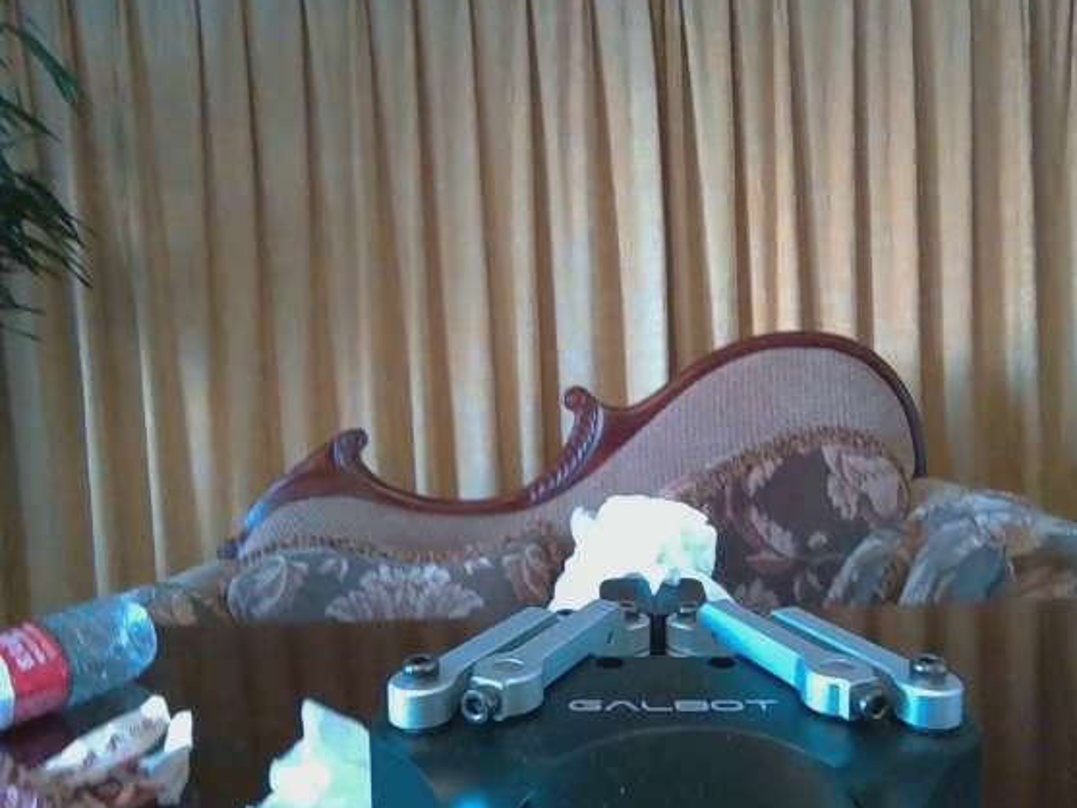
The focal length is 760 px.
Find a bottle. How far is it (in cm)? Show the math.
Pixel: (62, 658)
Edges: (55, 614), (84, 698)
Size in pixels = sqrt((84 - 55)**2 + (698 - 614)**2) = 89 px
Actual size ~ 5.9 cm
Distance from the camera = focal length * actual size / size in pixels = 760 * 5.9 / 89 = 50.4 cm
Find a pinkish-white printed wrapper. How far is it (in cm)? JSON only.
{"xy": [126, 764], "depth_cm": 36.8}
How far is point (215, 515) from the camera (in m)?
2.428
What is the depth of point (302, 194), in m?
2.343
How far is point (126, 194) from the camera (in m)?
2.358
